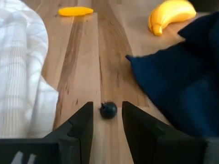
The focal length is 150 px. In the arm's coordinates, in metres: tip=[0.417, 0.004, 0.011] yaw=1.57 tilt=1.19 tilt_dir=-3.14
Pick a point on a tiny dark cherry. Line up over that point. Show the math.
Tiny dark cherry: pixel (108, 109)
Where the gripper would land: (108, 119)
Error right in the picture ≈ 0.000 m
Error up in the picture ≈ 0.006 m
Picture right, in the arm's axes = (cos(yaw), sin(yaw)) = (cos(1.57), sin(1.57)) = (0.001, 1.000)
Picture up, in the arm's axes = (-sin(yaw), cos(yaw)) = (-1.000, 0.001)
Move = error right × picture right + error up × picture up = 0.000 × (0.001, 1.000) + 0.006 × (-1.000, 0.001) = (-0.006, 0.000) m
Goal = tip + move = (0.417, 0.004) + (-0.006, 0.000) = (0.411, 0.004) m
Length of the move = √((-0.006)² + 0.000²) = 0.006 m
Already lined up (within 0.02 m)? 0.006 < 0.02, so yes
